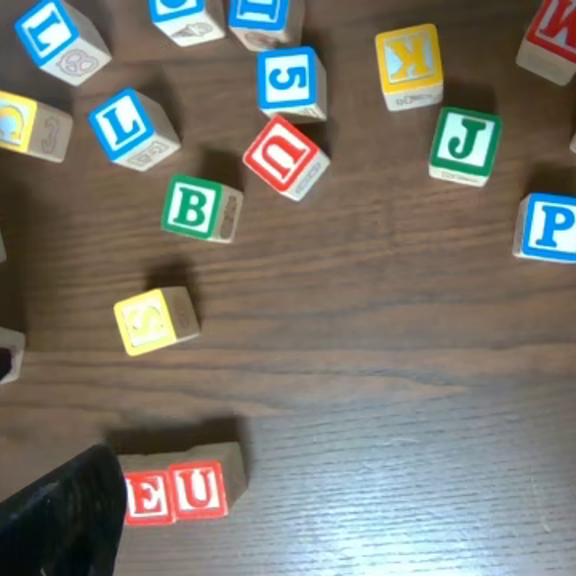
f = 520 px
Horizontally in the image, the yellow-faced cube located at 157,319 is, relative to the yellow block located at 408,45, to the left.
The vertical direction in the picture that takes the yellow-faced cube located at 157,319 to the yellow block located at 408,45 is up.
